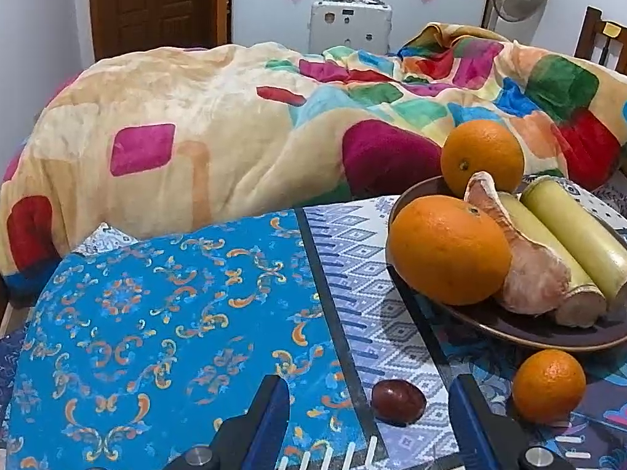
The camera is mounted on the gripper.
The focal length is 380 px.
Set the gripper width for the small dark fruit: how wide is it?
Around 2.6 centimetres
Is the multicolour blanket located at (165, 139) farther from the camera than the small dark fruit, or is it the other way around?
The multicolour blanket
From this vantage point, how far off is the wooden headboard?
Around 113.7 centimetres
